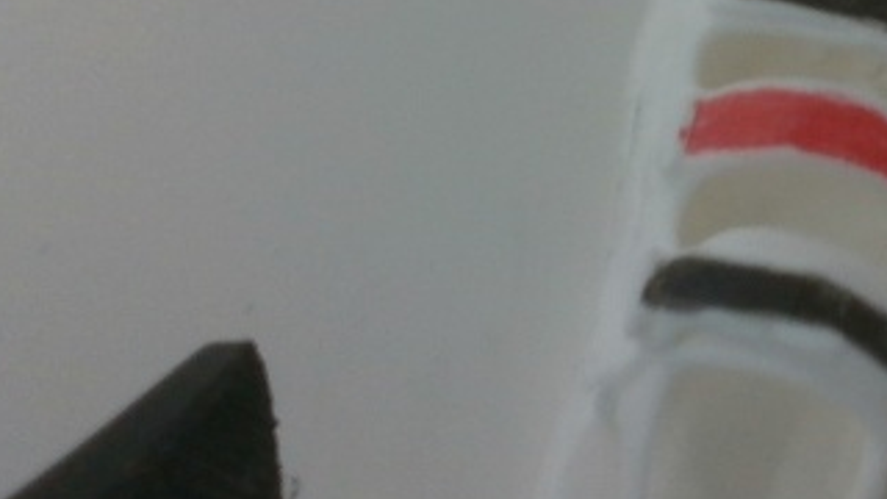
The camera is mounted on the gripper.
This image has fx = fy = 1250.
can u tell if the shoe located at <810, 187> is left or right of gripper
Answer:
right
What's the vertical misalignment between the gripper heading and the shoe located at <810, 187>, seen in the wrist cam? Use millimetres.
Answer:
7 mm up
Compute the distance along the gripper's forward axis from the finger tips to the shoe located at <810, 187>. Use millimetres.
Answer:
39 mm
